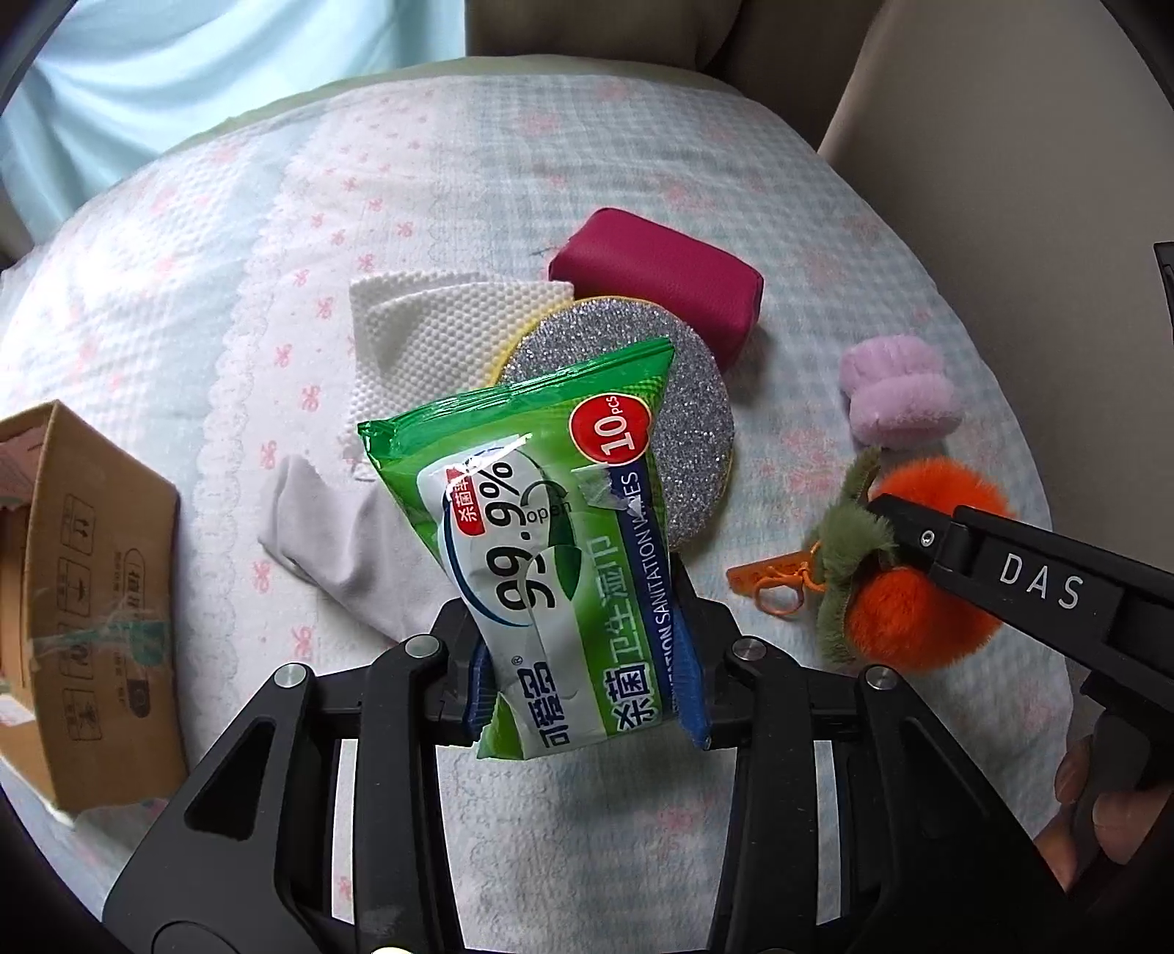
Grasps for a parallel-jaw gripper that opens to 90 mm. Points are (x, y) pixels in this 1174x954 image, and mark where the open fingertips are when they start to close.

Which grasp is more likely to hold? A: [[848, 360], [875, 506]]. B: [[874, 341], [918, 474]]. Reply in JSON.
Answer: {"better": "B", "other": "blocked"}

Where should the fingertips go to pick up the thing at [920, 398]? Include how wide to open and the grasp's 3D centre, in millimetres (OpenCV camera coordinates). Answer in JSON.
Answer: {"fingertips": [[858, 338], [903, 475]], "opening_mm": 87, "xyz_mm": [162, -26, 211]}

